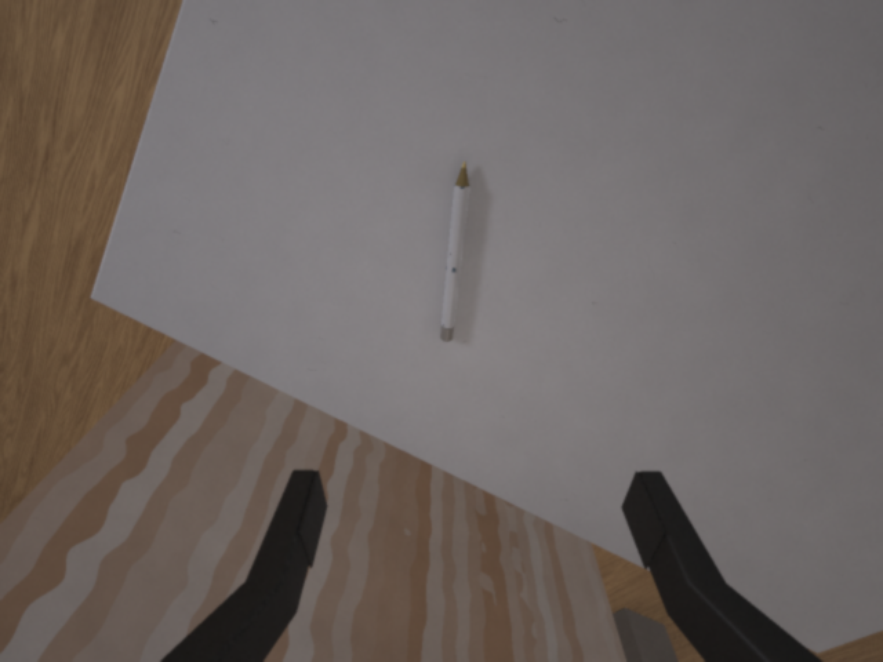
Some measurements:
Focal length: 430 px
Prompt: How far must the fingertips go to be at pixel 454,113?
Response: ~20.9 centimetres

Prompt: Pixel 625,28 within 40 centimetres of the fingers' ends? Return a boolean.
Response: true

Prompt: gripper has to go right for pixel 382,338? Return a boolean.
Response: false

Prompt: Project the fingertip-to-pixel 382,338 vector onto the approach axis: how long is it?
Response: ~19.3 centimetres

